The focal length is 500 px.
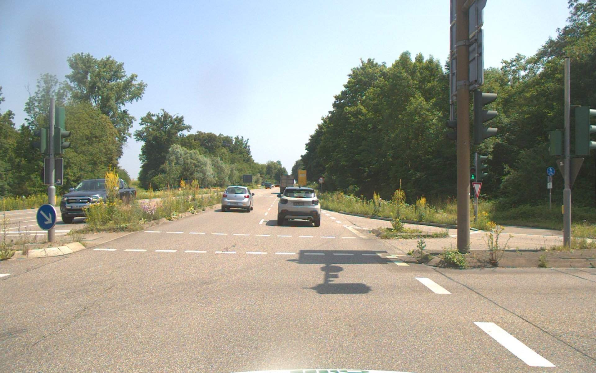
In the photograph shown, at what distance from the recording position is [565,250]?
11.8 meters

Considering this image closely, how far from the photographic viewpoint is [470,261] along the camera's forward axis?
34.2 ft

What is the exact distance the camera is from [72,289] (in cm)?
748

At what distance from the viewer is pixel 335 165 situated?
5550 centimetres

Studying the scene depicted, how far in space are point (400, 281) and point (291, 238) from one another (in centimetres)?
765

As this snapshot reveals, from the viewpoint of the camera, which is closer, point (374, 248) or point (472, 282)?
point (472, 282)

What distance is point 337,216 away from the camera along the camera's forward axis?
29.1 meters

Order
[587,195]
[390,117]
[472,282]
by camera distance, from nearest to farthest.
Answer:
[472,282]
[587,195]
[390,117]

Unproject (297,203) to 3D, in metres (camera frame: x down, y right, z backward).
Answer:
(0.73, -0.20, -19.52)

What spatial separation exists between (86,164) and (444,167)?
57.8 m

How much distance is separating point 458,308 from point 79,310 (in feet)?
15.9

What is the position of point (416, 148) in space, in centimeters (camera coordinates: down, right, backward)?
(-247, 849, -3738)

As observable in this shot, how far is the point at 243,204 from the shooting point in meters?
28.0

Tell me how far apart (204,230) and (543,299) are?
1226cm

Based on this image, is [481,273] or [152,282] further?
[481,273]

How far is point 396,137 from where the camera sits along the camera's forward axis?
3883 cm

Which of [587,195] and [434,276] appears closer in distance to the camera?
[434,276]

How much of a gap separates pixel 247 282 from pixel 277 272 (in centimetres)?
119

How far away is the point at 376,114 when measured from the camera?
4337 centimetres

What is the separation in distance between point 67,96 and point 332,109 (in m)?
38.3

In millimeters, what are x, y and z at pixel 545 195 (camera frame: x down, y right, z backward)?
(631, 13758, -28383)

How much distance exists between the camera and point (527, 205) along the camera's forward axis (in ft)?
90.4

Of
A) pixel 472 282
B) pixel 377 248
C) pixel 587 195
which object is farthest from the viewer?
pixel 587 195
